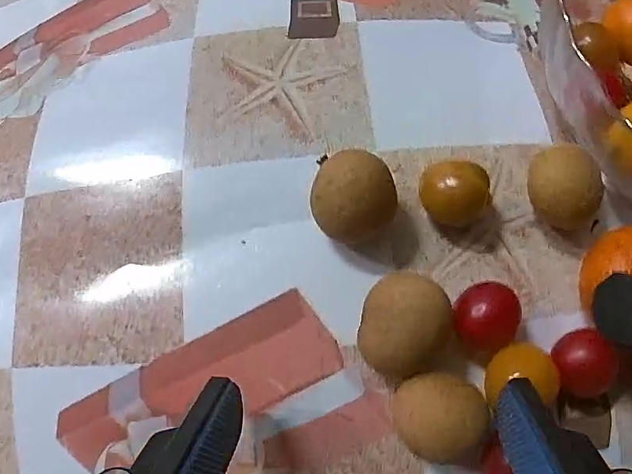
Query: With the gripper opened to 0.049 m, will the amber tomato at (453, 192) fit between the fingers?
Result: Yep
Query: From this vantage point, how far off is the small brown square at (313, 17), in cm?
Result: The distance from the camera to the small brown square at (313, 17) is 18 cm.
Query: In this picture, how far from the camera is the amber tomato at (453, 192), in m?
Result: Seen from the camera, the amber tomato at (453, 192) lies at a depth of 0.14 m.
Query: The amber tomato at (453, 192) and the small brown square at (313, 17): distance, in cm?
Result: From the amber tomato at (453, 192) to the small brown square at (313, 17) it is 10 cm.
